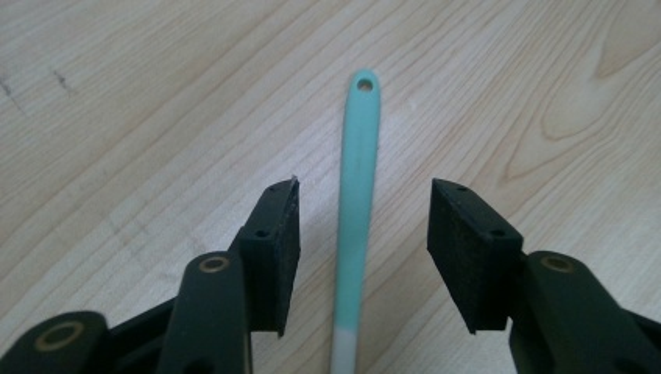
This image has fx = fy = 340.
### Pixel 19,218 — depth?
Approximately 0.142 m.

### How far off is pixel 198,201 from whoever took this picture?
Around 0.144 m.

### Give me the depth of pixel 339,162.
Approximately 0.149 m.

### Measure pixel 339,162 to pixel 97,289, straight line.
Roughly 0.112 m in a straight line.

